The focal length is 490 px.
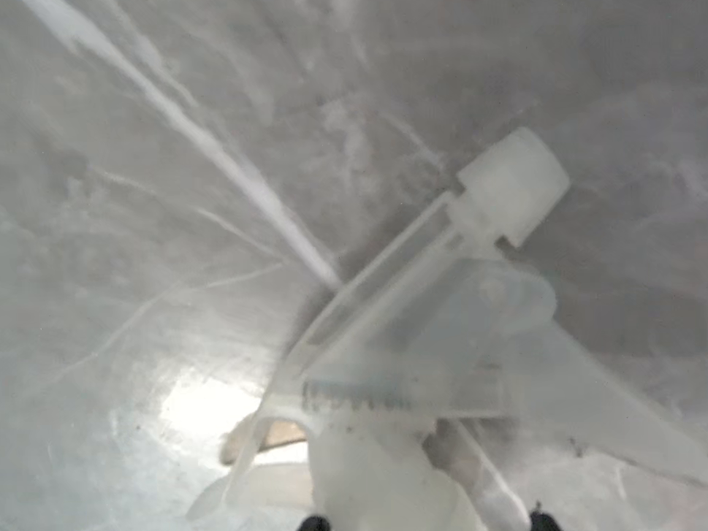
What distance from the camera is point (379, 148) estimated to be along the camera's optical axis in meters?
0.091

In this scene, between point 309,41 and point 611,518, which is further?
point 611,518

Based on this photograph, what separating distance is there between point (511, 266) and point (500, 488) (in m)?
0.051

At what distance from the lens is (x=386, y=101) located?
89mm

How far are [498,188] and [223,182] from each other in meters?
0.052

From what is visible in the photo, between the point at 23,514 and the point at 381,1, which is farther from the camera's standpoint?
the point at 23,514

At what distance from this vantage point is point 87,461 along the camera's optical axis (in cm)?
11.5

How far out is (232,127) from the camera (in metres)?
0.093

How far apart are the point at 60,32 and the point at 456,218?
2.95 inches

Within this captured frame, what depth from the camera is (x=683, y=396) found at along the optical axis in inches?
3.97

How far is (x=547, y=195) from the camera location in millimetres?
91

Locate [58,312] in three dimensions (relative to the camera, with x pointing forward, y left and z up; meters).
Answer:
(0.105, 0.057, -0.009)

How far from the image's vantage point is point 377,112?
9.0cm

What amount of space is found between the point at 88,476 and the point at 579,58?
12.9cm

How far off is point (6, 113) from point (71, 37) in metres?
0.018

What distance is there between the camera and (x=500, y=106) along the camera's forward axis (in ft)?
0.287

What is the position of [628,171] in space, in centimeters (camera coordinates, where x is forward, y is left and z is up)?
(8.9, -5.3, 1.7)

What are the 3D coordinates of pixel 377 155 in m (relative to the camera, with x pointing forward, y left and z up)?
(0.092, -0.005, 0.019)

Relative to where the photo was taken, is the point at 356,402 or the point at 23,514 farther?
the point at 23,514

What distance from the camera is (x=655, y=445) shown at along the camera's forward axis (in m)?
0.105

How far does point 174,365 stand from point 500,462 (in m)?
0.073
